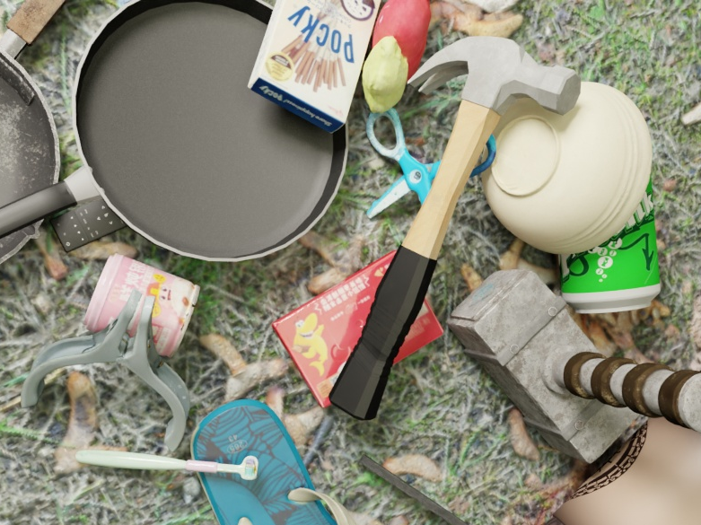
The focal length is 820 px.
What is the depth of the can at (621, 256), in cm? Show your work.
Edge pixels: (648, 181), (648, 305)
Actual size ≈ 11.4 cm
Size in the image = 305 - 181 = 124 px
Distance from the camera = focal length * actual size / size in the image = 820 * 11.4 / 124 = 75.4 cm
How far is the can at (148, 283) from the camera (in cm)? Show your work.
Edge pixels: (93, 291), (188, 326)
Actual size ≈ 8.3 cm
Size in the image = sqrt((188 - 93)^2 + (326 - 291)^2) = 101 px
Distance from the camera = focal length * actual size / size in the image = 820 * 8.3 / 101 = 67.4 cm
